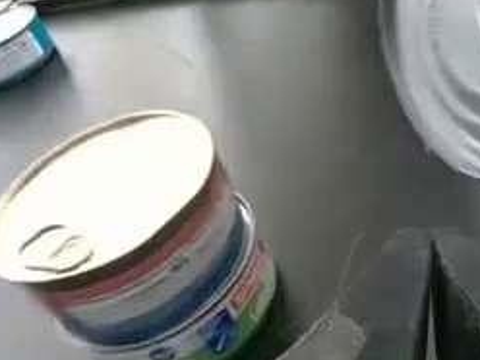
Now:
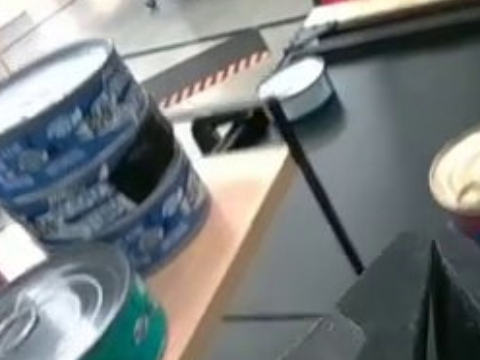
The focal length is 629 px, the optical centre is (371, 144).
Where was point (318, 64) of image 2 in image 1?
[26, 15]
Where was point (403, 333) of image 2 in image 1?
on the gripper
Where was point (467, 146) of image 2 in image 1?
[88, 148]
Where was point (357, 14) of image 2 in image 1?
out of view
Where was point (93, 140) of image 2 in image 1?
out of view
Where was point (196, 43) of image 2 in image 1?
out of view
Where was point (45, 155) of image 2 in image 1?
out of view
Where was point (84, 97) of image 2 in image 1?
out of view
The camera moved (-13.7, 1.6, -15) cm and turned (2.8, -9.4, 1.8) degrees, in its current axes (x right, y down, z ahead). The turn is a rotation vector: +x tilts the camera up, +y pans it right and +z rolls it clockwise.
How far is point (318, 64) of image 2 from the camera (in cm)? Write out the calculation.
Match in image 1: (26, 15)
Lens distortion: small
With the camera's turn undone = (26, 15) rotated by (-2.8, 9.4, -1.8) degrees = (149, 63)
Parallax in x = 149 - 318 = -169 px
Pixels from centre = 149 - 371 = -222 px
Depth = (focal length * move right - pixels from centre * move ahead) / parallax = (629 * (-13.7) - (-222) * (-15)) / (-169) = (-8617.3 - 3330) / (-169) = -11947.3 / (-169) = 70.7 cm
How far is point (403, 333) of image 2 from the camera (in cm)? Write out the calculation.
Match in image 1: it moves with the camera, so can't triangulate
Depth: about 6.7 cm
